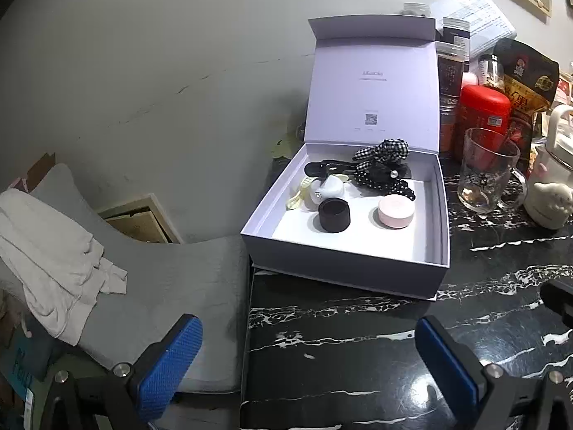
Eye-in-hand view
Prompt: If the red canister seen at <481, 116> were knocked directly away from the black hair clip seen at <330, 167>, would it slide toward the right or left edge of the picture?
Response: right

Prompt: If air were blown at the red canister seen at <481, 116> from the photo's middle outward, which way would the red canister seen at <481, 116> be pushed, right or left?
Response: right

